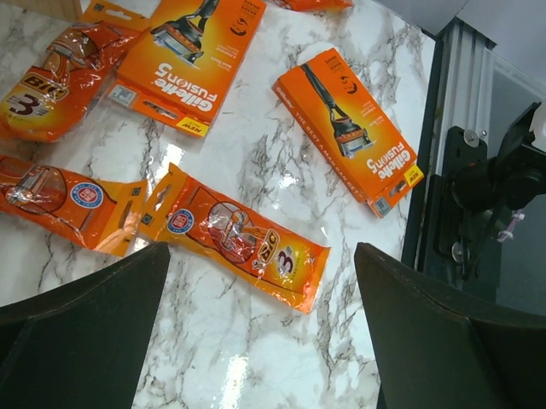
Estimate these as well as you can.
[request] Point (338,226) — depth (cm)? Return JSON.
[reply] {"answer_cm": 38.6}
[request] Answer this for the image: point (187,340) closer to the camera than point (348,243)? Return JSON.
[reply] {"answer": true}
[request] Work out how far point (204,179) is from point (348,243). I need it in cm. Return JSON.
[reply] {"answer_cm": 17.7}
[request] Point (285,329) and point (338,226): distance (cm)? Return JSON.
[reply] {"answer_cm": 12.9}
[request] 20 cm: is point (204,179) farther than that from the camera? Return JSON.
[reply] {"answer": true}
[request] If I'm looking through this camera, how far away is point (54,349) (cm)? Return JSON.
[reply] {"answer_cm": 7.3}
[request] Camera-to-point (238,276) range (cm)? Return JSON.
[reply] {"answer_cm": 33.1}
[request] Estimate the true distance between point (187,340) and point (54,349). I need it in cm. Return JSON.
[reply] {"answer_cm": 24.6}
